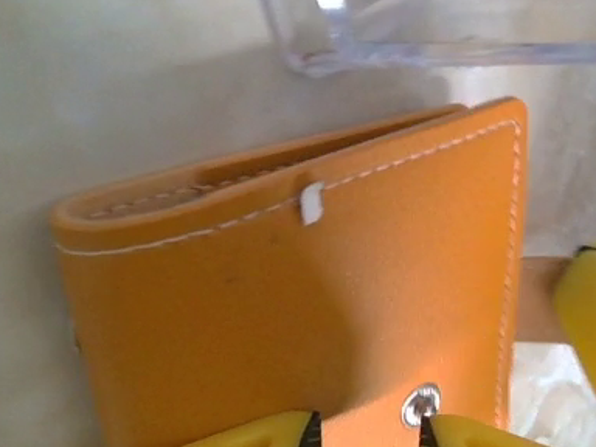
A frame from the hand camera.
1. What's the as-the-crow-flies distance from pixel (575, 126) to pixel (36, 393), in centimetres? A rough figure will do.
roughly 14 centimetres
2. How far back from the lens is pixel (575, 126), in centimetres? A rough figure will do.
It's roughly 16 centimetres from the lens.
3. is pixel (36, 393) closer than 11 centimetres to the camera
Yes
